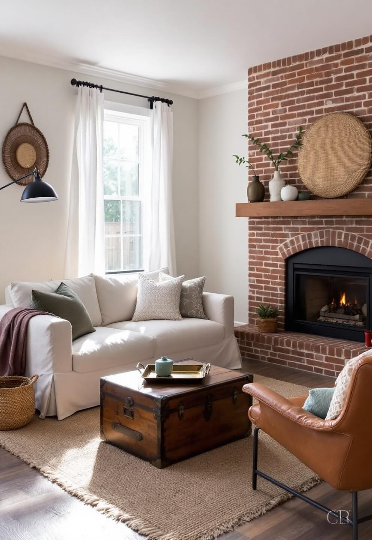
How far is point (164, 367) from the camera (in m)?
3.199
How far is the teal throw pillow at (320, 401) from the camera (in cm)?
242.2
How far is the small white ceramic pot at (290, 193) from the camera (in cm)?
507.0
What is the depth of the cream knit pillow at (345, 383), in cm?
215.6
